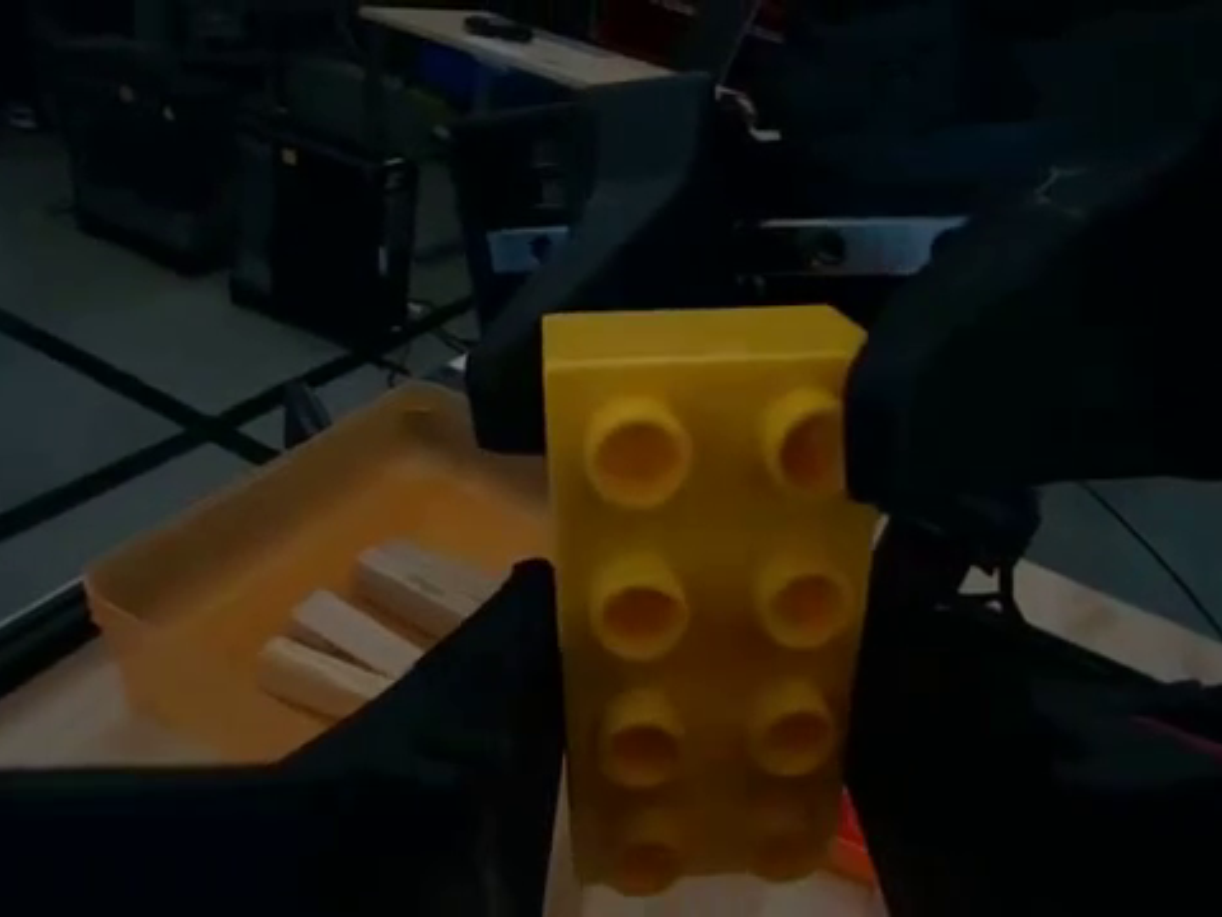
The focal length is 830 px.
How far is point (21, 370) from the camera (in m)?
1.928
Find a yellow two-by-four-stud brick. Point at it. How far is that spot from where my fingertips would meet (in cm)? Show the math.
Where the fingertips would meet: at (705, 609), depth ≈ 11.0 cm
Yellow two-by-four-stud brick: at (703, 587), depth ≈ 8.1 cm
Forward = object depth - fingertip depth = 8.1 - 11.0 = -2.9 cm
Right of the fingertips ≈ -0.3 cm
Down from the fingertips ≈ -0.7 cm
Total distance = √(forward² + right² + down²) = √((-2.9)² + (-0.3)² + (-0.7)²) = 3.0 cm
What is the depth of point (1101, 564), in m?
2.126
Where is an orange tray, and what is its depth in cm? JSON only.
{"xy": [192, 574], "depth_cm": 41.4}
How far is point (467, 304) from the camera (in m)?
2.757
